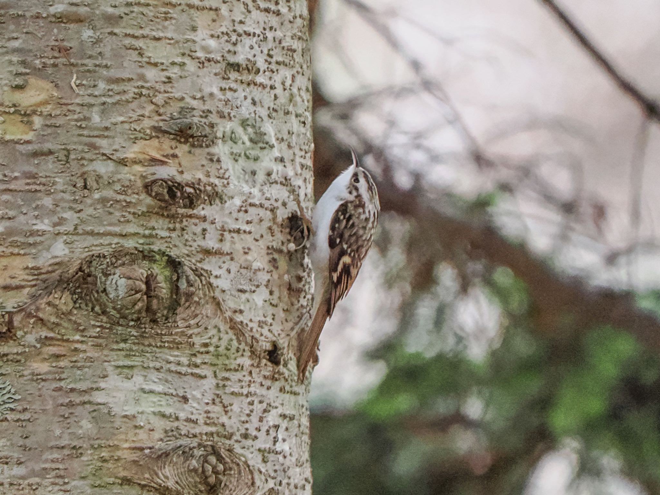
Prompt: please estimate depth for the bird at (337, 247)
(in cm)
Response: About 64.9 centimeters from the camera.

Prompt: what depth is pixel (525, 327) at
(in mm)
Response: I'd estimate 693 millimeters.

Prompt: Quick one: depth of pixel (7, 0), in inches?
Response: Around 16.7 inches.

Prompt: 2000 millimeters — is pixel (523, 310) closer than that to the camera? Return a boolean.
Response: true

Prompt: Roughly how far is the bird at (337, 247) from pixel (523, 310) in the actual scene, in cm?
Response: 11.8 centimeters or so.

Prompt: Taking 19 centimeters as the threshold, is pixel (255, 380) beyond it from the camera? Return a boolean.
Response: true

